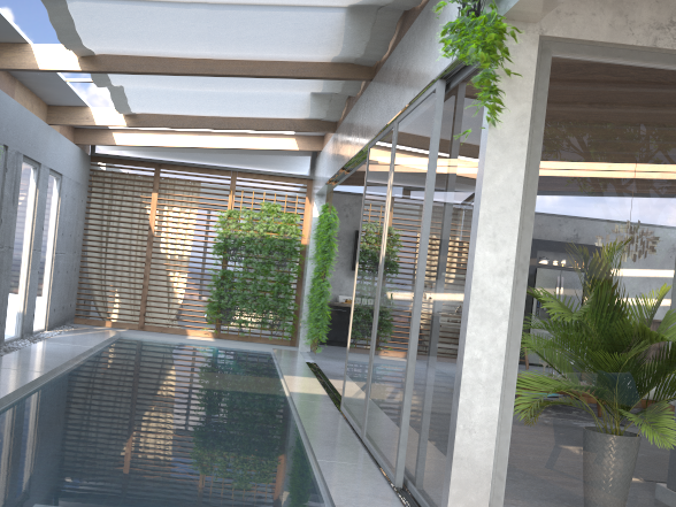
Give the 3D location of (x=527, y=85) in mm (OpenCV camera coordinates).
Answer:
(947, -845, 5267)

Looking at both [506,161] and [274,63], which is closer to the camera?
[506,161]

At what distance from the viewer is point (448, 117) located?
684 centimetres

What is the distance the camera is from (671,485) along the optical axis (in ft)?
17.6

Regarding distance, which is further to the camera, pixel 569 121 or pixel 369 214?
pixel 369 214

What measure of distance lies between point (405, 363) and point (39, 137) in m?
8.46

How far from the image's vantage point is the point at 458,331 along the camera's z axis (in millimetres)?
5854

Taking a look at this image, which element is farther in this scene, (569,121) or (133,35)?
(133,35)

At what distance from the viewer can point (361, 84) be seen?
11.7 m

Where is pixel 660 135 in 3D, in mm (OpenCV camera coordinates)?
(1639, -603, 5388)

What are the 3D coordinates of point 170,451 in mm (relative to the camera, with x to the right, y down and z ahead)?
(-1240, 1468, 7460)

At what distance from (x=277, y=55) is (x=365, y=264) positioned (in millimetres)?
2362

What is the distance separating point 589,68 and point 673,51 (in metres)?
0.42

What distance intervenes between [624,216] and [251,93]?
27.8 ft

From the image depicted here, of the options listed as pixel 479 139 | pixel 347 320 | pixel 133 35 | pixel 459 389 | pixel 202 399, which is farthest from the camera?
pixel 347 320

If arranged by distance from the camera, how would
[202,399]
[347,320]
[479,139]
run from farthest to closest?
[347,320] > [202,399] > [479,139]

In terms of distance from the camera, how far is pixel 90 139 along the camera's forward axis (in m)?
17.0

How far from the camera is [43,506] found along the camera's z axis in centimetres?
544

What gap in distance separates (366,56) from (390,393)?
392 centimetres

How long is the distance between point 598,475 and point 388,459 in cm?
216

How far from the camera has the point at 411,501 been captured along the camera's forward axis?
6.38 m

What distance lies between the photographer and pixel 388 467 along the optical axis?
23.6ft

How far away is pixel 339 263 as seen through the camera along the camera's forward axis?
20.5m
